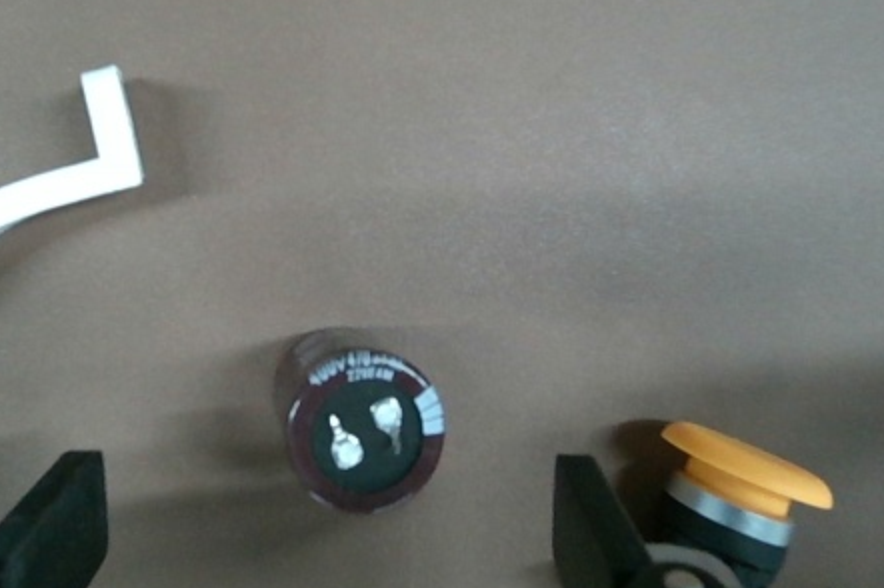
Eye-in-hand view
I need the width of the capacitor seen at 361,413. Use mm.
Around 29 millimetres across.
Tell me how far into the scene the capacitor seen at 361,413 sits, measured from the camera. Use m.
I'd estimate 0.142 metres.
